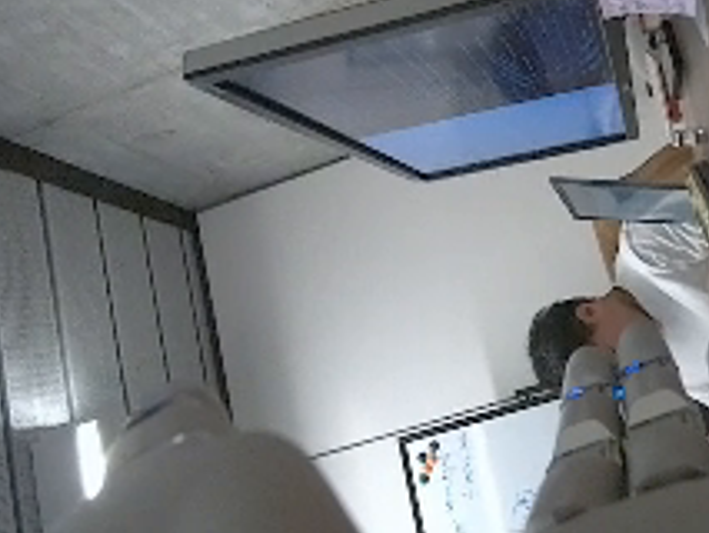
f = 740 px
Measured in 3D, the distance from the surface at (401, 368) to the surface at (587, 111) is 168 cm.
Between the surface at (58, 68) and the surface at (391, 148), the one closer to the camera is the surface at (391, 148).
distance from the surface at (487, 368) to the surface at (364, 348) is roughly 43 cm
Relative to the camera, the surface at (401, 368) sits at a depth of 251 cm.
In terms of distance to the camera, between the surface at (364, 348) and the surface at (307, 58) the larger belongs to the surface at (364, 348).
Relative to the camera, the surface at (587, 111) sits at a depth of 92 cm.
